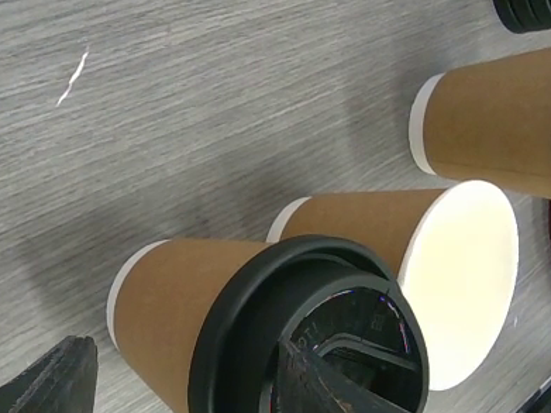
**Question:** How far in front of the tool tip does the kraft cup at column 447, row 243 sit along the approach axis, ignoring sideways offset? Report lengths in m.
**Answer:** 0.066 m

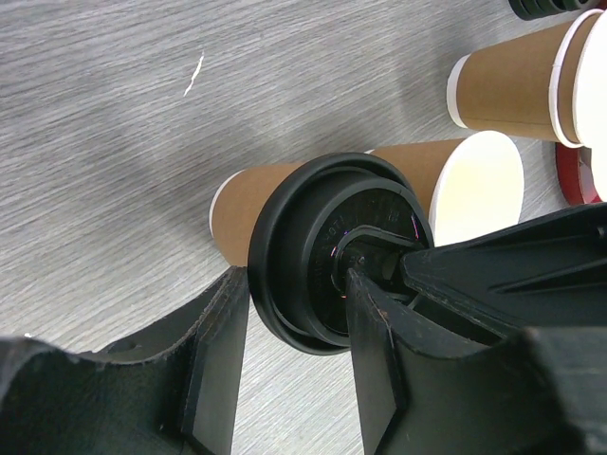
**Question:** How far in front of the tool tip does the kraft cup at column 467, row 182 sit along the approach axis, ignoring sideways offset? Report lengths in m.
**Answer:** 0.066 m

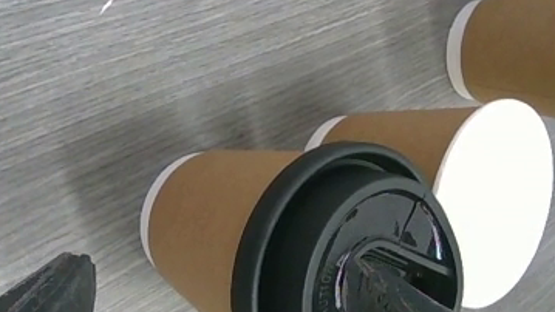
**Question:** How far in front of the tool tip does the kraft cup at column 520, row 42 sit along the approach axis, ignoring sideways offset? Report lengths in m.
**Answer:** 0.180 m

